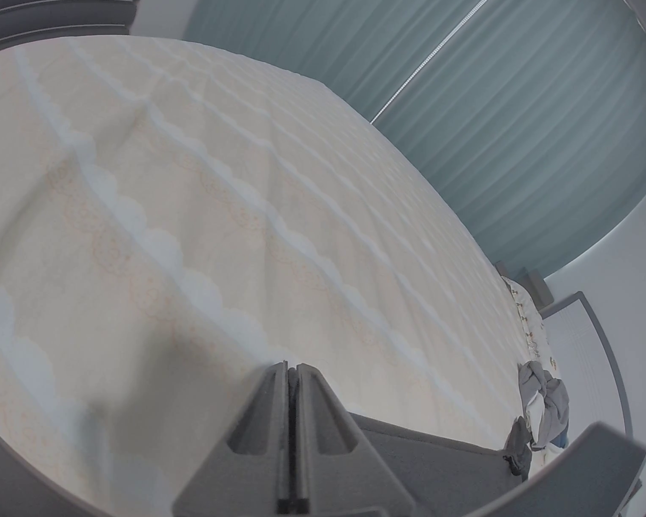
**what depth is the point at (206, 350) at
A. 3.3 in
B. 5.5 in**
A. 3.3 in

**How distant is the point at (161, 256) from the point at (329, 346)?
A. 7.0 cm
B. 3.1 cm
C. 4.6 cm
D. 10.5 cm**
D. 10.5 cm

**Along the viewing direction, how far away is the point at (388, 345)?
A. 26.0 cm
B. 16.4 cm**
B. 16.4 cm

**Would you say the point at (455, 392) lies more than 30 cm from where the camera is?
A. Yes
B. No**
B. No

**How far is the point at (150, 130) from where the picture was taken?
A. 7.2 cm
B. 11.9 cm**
B. 11.9 cm

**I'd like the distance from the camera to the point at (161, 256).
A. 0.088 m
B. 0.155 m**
A. 0.088 m

